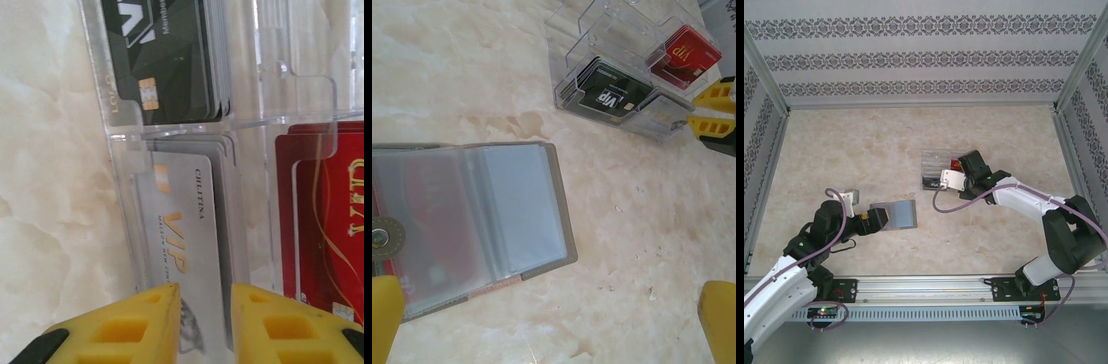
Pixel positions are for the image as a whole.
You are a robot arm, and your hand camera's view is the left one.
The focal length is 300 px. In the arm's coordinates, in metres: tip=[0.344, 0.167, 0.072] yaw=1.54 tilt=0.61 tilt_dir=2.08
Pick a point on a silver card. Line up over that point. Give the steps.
Silver card: at (182, 250)
Where the gripper would land: (156, 255)
Error right in the image ≈ 0.006 m
Error up in the image ≈ 0.005 m
Image right, in the arm's axes = (cos(yaw), sin(yaw)) = (cos(1.54), sin(1.54)) = (0.031, 1.000)
Image up, in the arm's axes = (-sin(yaw), cos(yaw)) = (-1.000, 0.031)
Move = error right × image right + error up × image up = 0.006 × (0.031, 1.000) + 0.005 × (-1.000, 0.031) = (-0.005, 0.006) m
Goal = tip + move = (0.344, 0.167) + (-0.005, 0.006) = (0.339, 0.173) m
Length of the move = √((-0.005)² + 0.006²) = 0.008 m
Already lined up (within 0.02 m)? 0.008 < 0.02, so yes
